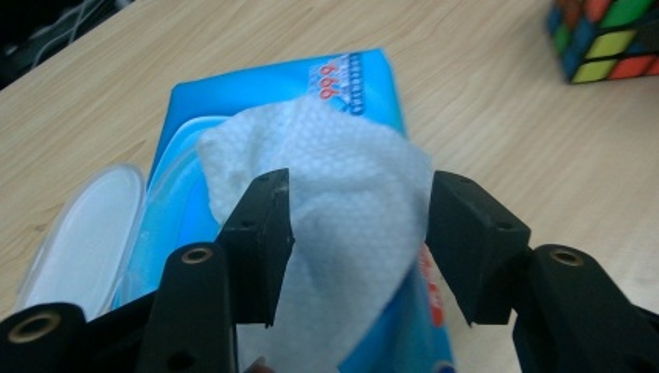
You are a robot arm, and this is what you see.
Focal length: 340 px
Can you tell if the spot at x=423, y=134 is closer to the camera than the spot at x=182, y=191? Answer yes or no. No.
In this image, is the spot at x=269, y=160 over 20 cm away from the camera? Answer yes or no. No.
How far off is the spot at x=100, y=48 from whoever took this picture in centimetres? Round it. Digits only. 34
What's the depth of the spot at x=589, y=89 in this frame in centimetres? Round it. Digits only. 19
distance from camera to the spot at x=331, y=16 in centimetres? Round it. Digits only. 28
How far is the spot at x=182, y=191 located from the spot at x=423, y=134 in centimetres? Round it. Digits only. 14
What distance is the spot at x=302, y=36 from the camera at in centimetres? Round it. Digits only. 27
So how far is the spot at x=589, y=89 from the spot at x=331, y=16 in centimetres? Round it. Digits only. 19
